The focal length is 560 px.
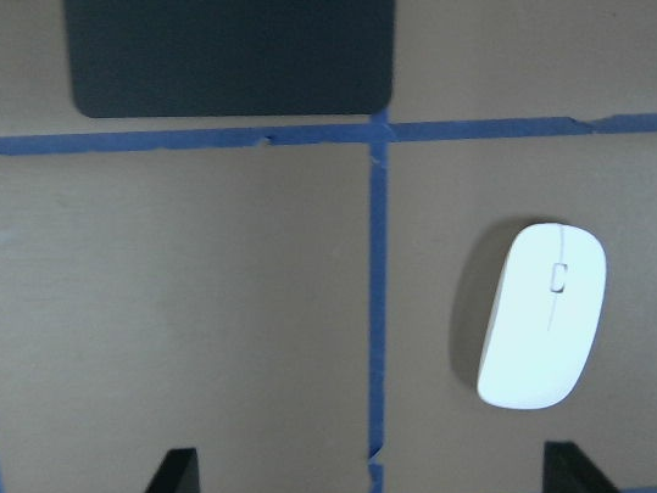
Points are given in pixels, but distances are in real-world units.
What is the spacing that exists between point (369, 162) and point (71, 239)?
169 mm

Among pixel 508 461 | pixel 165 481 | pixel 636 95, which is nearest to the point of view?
pixel 165 481

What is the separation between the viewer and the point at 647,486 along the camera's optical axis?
36.9 cm

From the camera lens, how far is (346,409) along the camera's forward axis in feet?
1.132

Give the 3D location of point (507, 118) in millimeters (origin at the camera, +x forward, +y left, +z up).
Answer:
(299, -95, 68)

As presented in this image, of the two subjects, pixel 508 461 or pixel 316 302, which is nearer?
pixel 316 302

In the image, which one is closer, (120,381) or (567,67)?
(567,67)

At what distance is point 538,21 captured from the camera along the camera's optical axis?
0.939 ft

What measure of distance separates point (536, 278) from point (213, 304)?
0.594ft

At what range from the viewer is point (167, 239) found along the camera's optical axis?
31.1 cm

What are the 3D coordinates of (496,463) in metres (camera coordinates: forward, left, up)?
(0.360, -0.108, -0.139)

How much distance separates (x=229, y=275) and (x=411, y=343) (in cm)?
11.4

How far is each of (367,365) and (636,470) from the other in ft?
0.642

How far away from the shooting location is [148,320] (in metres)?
0.324

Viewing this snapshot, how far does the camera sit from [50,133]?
0.963ft

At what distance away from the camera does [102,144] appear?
0.296 m

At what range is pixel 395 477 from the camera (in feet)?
1.182

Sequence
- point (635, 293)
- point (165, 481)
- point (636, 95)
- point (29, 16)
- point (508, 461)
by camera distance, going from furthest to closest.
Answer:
point (508, 461)
point (635, 293)
point (636, 95)
point (29, 16)
point (165, 481)

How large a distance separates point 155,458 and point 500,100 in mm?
293

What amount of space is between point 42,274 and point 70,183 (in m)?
0.056

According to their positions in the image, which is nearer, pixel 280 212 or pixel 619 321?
pixel 280 212

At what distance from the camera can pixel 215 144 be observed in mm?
298

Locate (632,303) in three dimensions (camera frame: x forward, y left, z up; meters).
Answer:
(0.333, -0.180, -0.034)
